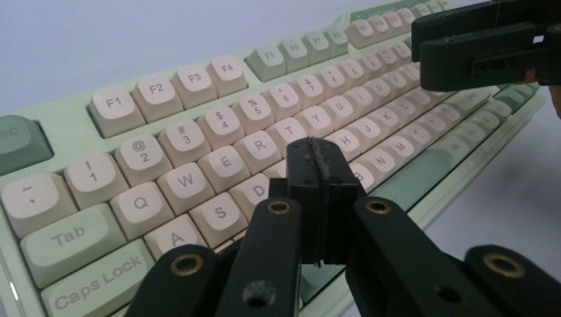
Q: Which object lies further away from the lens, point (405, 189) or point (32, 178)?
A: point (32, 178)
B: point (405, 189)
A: B
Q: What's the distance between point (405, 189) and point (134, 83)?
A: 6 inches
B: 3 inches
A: A
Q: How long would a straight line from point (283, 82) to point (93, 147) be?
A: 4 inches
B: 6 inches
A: A
